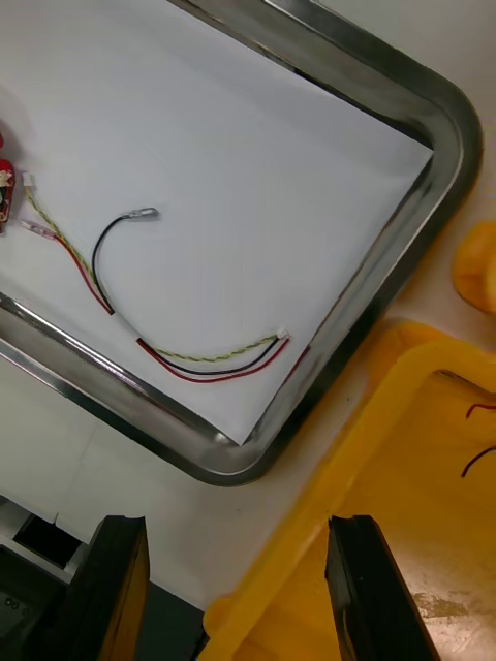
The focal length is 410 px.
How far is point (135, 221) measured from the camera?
0.258 metres

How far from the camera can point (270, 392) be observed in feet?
0.888

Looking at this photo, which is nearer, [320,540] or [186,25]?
[186,25]

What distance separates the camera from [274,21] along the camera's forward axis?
0.213m

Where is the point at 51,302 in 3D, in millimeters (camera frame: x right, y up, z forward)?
(-130, 19, 281)

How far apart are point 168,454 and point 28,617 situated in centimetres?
43.8

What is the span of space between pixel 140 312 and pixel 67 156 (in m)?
0.108

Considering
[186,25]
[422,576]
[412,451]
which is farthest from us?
[422,576]

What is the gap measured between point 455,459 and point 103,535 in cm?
24.0

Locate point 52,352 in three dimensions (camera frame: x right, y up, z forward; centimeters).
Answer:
(-12.5, -1.5, 27.2)

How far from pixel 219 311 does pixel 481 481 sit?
0.663ft

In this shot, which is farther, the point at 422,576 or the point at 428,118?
the point at 422,576

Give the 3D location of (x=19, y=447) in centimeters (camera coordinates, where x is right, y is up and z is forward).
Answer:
(-17.2, -9.2, 31.6)

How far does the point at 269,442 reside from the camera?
248mm

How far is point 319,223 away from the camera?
24.2 cm

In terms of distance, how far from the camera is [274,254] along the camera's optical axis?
250 mm

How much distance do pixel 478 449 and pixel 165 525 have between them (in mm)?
228

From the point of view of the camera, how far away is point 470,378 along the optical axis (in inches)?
7.22

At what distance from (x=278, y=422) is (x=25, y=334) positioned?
178 mm

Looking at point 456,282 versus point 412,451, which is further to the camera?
point 412,451

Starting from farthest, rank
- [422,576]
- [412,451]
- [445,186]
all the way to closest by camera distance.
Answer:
[422,576] > [412,451] > [445,186]

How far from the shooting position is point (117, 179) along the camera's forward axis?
0.831 ft

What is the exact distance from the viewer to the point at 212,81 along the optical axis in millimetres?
233
